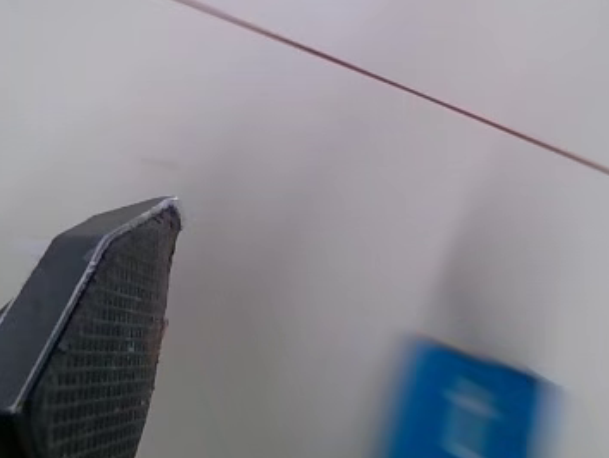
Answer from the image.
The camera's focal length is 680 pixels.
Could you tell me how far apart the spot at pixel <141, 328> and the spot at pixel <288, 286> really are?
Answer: 0.073 meters
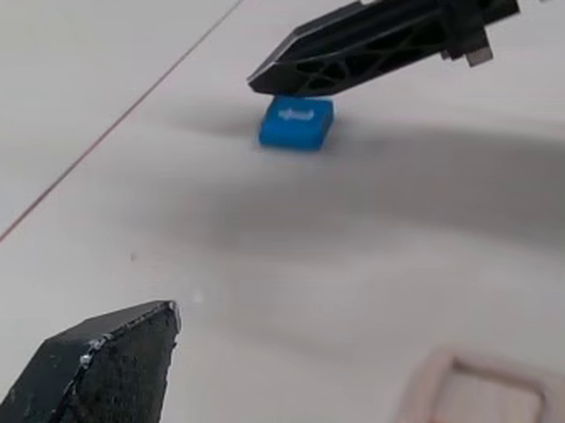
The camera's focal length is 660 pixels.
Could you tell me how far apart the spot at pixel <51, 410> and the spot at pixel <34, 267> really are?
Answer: 0.227 meters
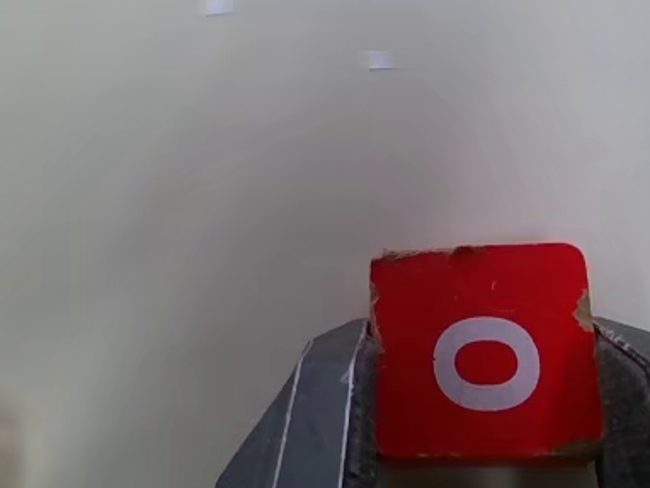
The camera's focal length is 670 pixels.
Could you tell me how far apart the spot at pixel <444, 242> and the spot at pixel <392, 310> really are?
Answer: 0.023 meters
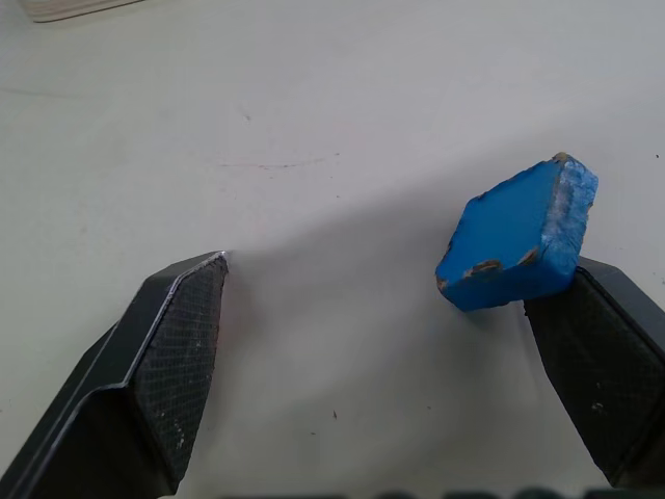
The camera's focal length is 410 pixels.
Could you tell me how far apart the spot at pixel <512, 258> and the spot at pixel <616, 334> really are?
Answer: 0.020 meters
